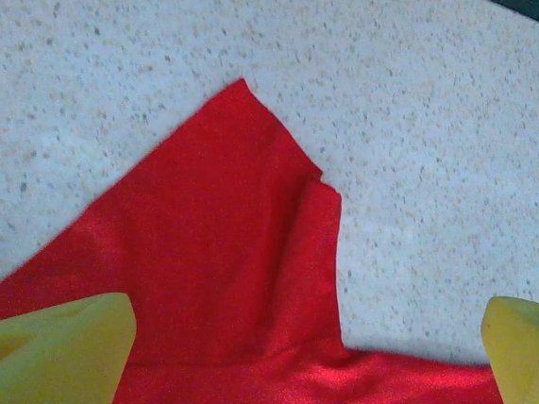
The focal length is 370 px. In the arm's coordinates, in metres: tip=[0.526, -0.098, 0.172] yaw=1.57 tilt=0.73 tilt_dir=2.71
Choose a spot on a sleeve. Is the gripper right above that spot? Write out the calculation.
Sleeve: at (236, 256)
Where the gripper would land: (227, 274)
Error right in the image ≈ 0.005 m
Error up in the image ≈ 0.011 m
Image right, in the arm's axes = (cos(yaw), sin(yaw)) = (cos(1.57), sin(1.57)) = (0.001, 1.000)
Image up, in the arm's axes = (-sin(yaw), cos(yaw)) = (-1.000, 0.001)
Move = error right × image right + error up × image up = 0.005 × (0.001, 1.000) + 0.011 × (-1.000, 0.001) = (-0.011, 0.005) m
Goal = tip + move = (0.526, -0.098) + (-0.011, 0.005) = (0.515, -0.093) m
Distance to move = √((-0.011)² + 0.005²) = 0.012 m
Lined up (within 0.02 m)? 0.012 < 0.02, so yes
